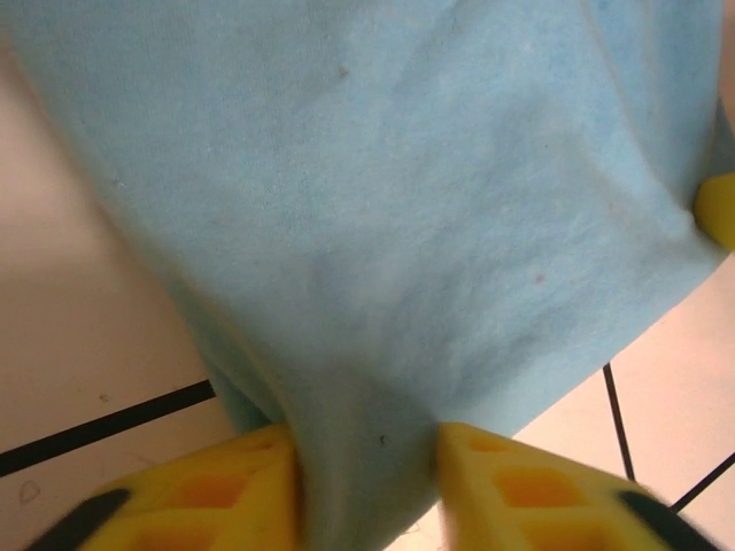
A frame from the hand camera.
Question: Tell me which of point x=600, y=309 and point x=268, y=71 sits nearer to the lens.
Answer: point x=268, y=71

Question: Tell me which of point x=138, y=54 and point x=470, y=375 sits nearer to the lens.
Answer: point x=138, y=54

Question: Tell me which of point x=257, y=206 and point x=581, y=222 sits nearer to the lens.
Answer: point x=257, y=206

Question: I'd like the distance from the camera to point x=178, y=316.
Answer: 3.6 in

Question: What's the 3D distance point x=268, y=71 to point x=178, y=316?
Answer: 2.1 in

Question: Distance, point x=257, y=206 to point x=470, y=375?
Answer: 2.4 in

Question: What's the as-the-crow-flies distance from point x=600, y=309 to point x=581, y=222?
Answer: 1.0 in

